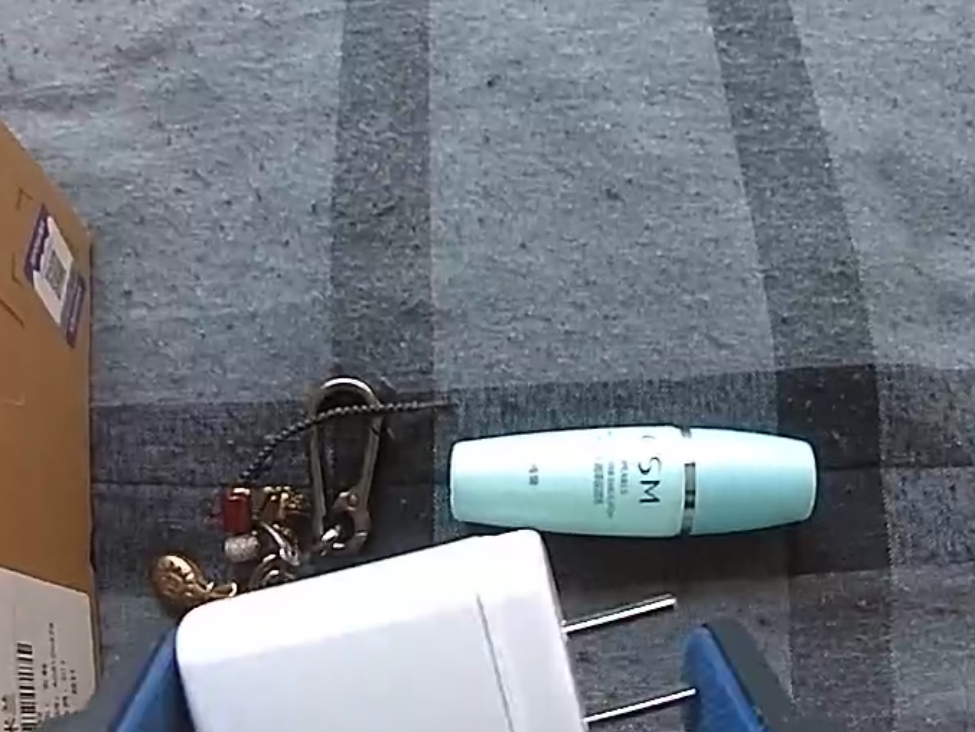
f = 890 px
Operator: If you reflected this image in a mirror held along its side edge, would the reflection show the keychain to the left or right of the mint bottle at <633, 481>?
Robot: Right
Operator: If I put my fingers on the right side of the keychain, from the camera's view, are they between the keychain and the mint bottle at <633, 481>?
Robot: Yes
